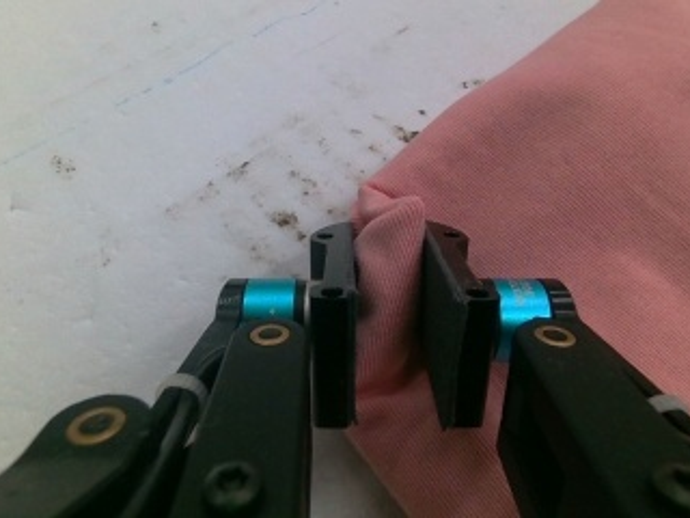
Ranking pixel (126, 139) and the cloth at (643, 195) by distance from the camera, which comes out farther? My answer is pixel (126, 139).
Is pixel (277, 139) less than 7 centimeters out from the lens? no
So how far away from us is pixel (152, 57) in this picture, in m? 0.141 meters, roughly.
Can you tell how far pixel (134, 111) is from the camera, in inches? Estimated at 5.2 inches.
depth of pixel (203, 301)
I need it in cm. It's 11.0 centimeters away.
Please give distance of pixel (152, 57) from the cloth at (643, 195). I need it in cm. 13.8 centimeters or so.
